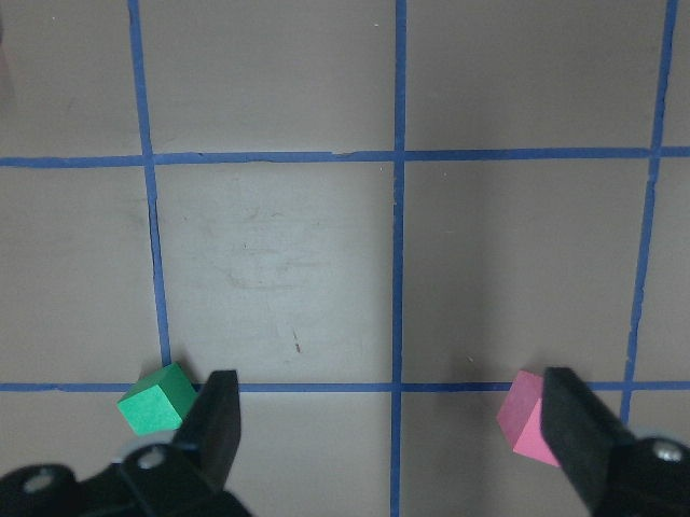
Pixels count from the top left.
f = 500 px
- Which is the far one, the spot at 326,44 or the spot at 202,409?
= spot at 326,44
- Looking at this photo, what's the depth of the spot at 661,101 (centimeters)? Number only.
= 46
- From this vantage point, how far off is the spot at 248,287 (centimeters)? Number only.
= 50
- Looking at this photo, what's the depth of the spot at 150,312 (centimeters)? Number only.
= 51
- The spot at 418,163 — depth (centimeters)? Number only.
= 47
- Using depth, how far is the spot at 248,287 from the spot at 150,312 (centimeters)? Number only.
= 10
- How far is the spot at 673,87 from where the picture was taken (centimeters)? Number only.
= 46
